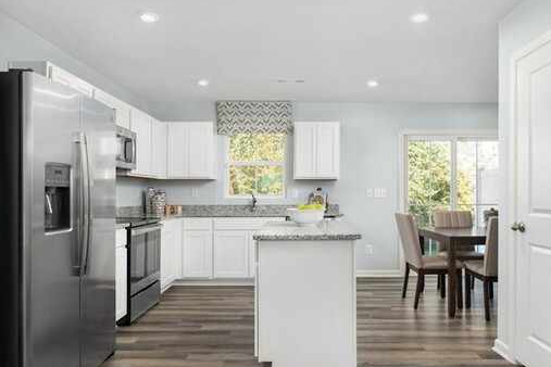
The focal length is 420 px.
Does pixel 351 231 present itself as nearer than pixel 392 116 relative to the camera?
Yes

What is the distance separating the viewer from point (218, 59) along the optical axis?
13.4ft

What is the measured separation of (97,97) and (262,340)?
262cm

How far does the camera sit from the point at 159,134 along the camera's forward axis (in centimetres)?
554

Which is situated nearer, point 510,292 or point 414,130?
point 510,292

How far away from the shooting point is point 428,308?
4081 mm

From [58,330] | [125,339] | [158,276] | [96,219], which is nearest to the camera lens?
[58,330]

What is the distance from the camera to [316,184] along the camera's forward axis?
233 inches

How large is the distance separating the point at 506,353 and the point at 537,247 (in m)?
0.83

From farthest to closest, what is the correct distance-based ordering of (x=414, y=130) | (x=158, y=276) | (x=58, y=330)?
(x=414, y=130)
(x=158, y=276)
(x=58, y=330)

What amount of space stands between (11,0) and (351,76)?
310cm

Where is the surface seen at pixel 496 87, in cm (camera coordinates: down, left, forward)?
(-116, -267, 501)

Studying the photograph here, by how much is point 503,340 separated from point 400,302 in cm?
152

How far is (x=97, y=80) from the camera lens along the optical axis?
455 centimetres

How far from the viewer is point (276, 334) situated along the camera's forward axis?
261 centimetres

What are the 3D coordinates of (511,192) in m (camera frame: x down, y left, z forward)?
(0.06, -1.61, 2.80)

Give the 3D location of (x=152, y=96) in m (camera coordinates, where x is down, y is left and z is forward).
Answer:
(-1.15, 1.62, 5.64)

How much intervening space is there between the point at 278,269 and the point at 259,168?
347cm

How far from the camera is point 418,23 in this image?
3.16 meters

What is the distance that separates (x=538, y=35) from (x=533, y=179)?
906mm

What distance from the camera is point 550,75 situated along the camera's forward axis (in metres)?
2.41

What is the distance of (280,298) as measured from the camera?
2614 mm

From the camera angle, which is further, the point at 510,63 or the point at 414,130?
the point at 414,130
